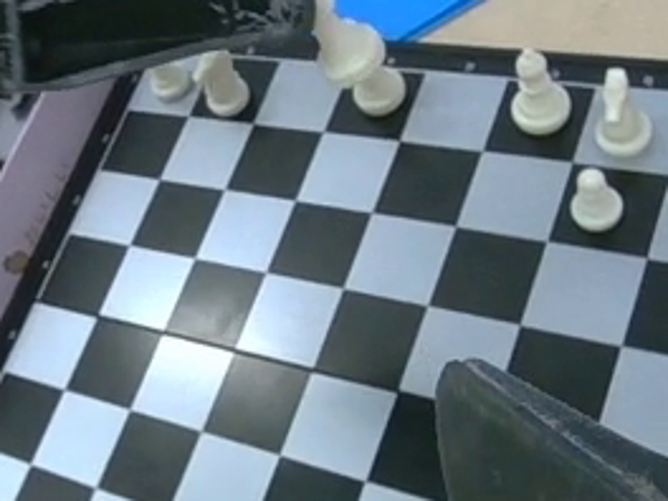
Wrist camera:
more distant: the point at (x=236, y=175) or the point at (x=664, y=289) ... The point at (x=236, y=175)
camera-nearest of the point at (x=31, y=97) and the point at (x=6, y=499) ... The point at (x=6, y=499)
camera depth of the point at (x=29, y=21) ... 26 cm
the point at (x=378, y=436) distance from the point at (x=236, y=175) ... 13 cm
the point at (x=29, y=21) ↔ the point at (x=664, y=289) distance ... 22 cm
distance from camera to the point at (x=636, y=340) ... 36 cm
